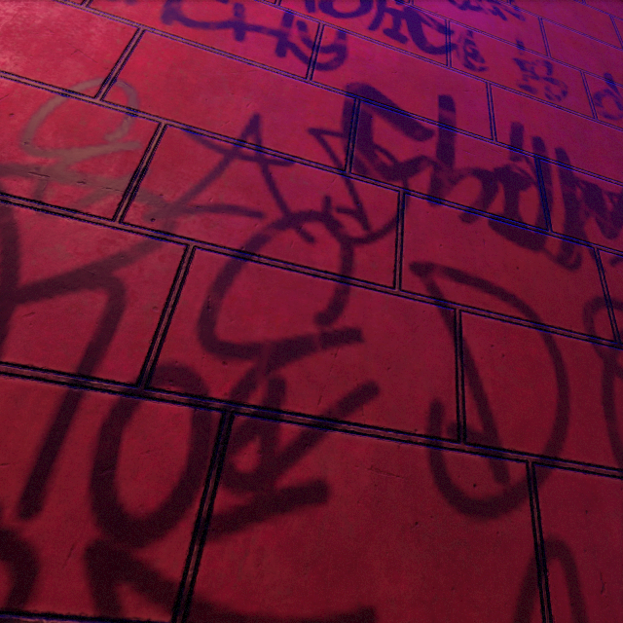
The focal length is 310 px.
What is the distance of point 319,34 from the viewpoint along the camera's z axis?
1627mm

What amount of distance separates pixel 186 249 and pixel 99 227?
28 cm

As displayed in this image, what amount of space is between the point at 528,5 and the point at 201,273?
3.15 meters

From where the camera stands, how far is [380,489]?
2.99 feet

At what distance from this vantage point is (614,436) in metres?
1.14

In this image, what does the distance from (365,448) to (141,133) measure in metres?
1.37

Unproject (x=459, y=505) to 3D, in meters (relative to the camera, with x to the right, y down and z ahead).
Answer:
(0.45, 0.59, 0.94)

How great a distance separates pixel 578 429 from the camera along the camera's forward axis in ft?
3.68

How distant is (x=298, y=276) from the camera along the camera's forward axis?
1.10 m

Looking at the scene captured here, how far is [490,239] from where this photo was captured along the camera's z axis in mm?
1363

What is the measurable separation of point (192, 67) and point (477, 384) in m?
1.73

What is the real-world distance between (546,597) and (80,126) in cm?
215

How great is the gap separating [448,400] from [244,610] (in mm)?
812

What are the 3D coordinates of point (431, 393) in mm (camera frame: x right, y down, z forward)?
(406, 278, 1052)

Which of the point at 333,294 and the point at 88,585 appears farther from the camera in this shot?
the point at 333,294

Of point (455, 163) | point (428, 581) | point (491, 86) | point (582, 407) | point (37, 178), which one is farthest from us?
point (491, 86)

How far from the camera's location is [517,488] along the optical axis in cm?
100

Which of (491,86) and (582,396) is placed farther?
(491,86)

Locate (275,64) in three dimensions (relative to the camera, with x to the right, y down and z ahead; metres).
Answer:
(-0.17, -1.17, 1.47)

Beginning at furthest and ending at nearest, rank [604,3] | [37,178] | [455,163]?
1. [604,3]
2. [455,163]
3. [37,178]

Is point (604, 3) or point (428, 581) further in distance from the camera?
point (604, 3)

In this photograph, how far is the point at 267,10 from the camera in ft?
5.27

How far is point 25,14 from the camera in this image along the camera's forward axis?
49.6 inches
